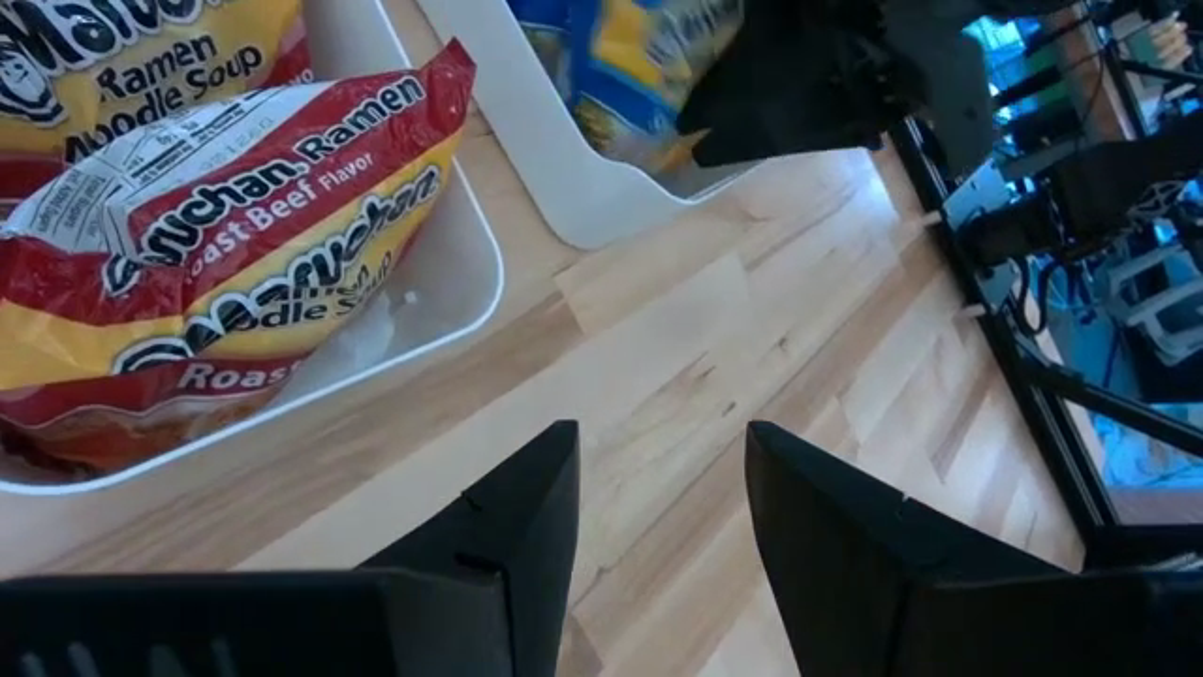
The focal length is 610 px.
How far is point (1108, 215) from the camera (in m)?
0.525
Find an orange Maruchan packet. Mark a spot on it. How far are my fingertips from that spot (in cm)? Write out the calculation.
Where the fingertips would meet: pixel (664, 452), depth ≈ 11.0 cm
Orange Maruchan packet: pixel (211, 243), depth ≈ 13.4 cm
Ahead = object depth − fingertip depth = 13.4 − 11.0 = 2.4 cm
Right of the fingertips ≈ -9.8 cm
Down from the fingertips ≈ -4.2 cm
Total distance = √(ahead² + right² + down²) = √(2.4² + (-9.8)² + (-4.2)²) = 10.9 cm
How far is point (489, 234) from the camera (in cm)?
20.1
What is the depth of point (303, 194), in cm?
14.7
